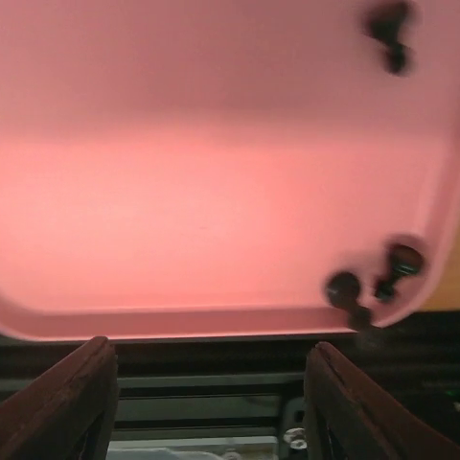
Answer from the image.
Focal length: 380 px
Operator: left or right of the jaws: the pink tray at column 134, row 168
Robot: left
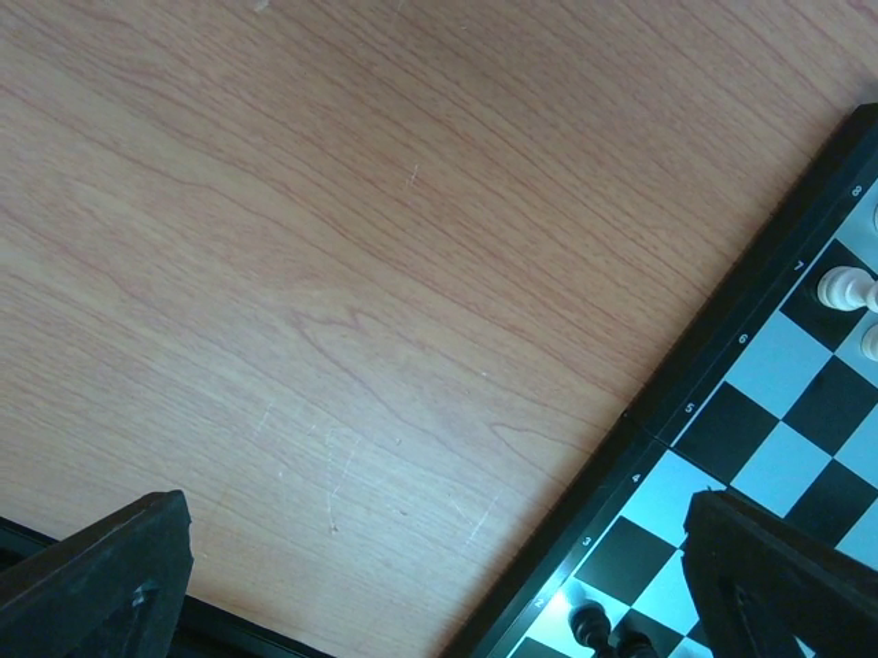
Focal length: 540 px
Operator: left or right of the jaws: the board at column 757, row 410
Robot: right
